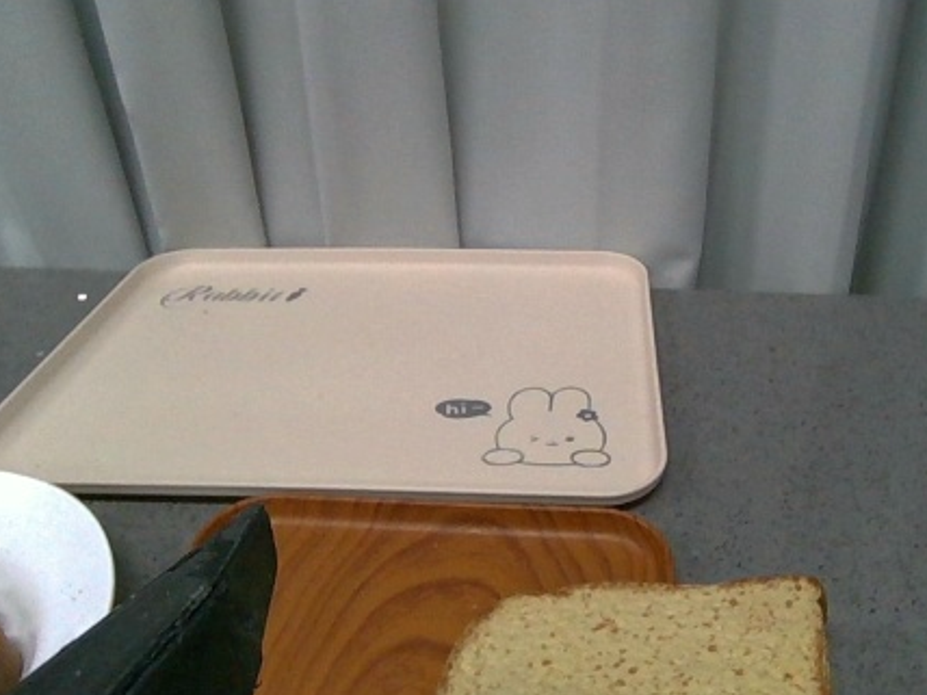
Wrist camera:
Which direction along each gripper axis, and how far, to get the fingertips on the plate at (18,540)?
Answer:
Move 246 mm left, 205 mm down and 211 mm forward.
